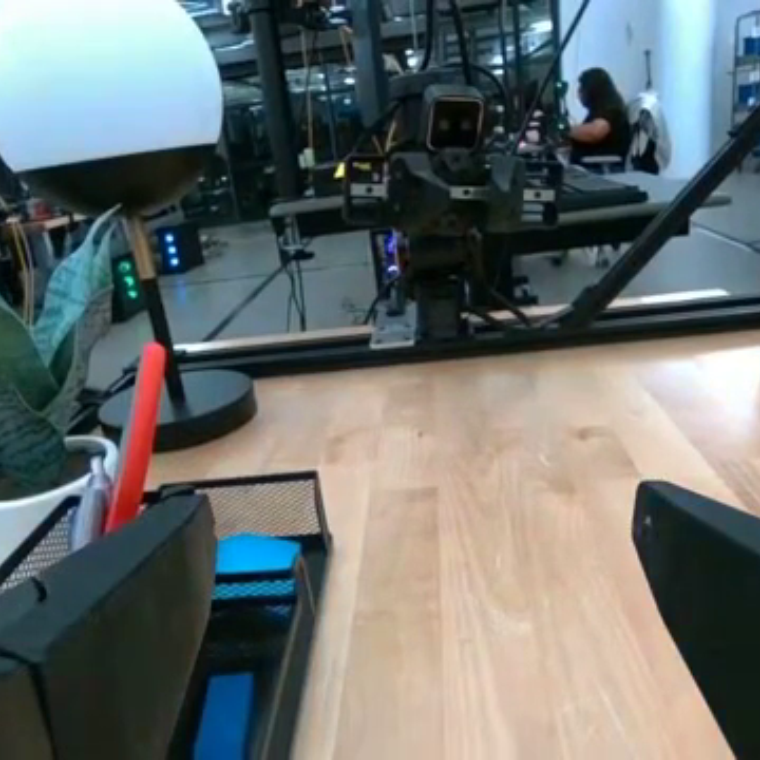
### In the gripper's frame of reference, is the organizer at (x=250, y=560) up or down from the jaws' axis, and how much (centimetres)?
The gripper should go 17.1 centimetres down.

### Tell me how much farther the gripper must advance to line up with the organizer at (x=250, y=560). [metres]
0.236 metres from the fingertips.

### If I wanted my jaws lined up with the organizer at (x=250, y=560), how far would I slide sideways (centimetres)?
Approximately 7.4 centimetres to the left.

